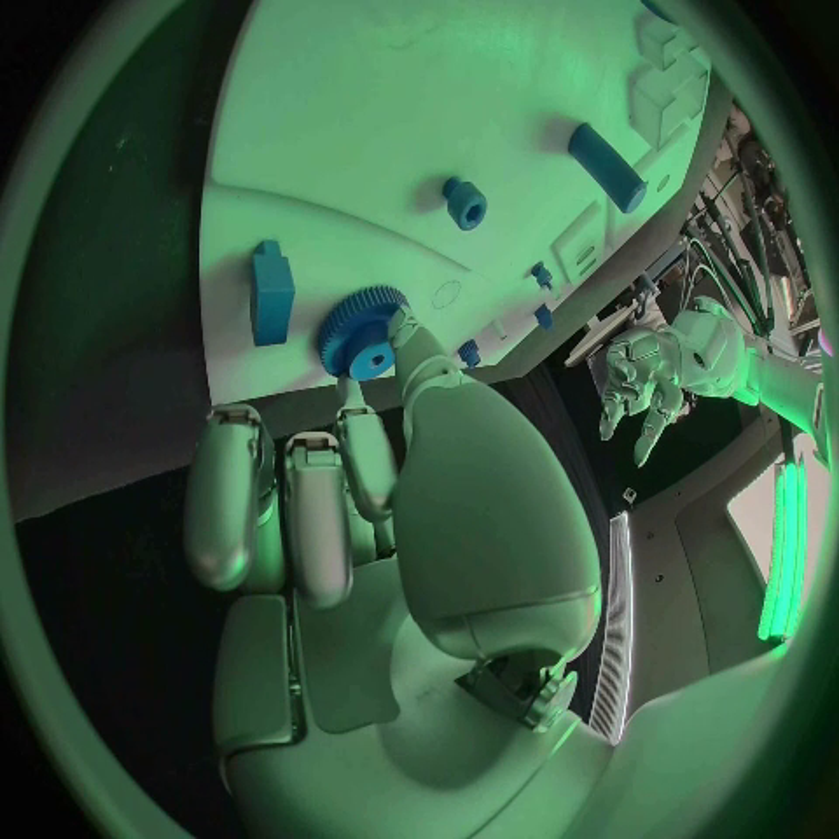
[request] Would the small blue block located at (x=271, y=289) need a longer hook than the blue gear to pull it in to the camera?
[reply] no
[request] In the OpenGL convention, where the camera looks down the negative z axis, which object has a z value nearer to zero, the blue gear or the small blue block located at (x=271, y=289)?
[reply] the small blue block
